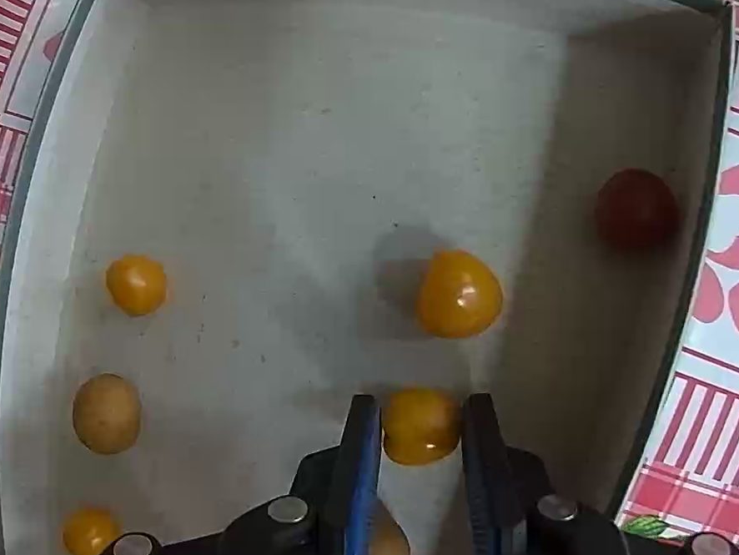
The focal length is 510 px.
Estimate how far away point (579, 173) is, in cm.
12.7
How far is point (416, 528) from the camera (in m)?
0.134
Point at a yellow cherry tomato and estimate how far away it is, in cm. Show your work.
Location: (460, 298)
Opposite edges: (451, 337), (470, 254)
Apparent size = sqrt((470 - 451)**2 + (337 - 254)**2) = 85 px
Real size ~ 2.0 cm
Distance from the camera = focal length * real size / apparent size = 510 * 2.0 / 85 = 12.0 cm
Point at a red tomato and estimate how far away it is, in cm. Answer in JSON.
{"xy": [636, 215], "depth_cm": 10.9}
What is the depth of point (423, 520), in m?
0.133
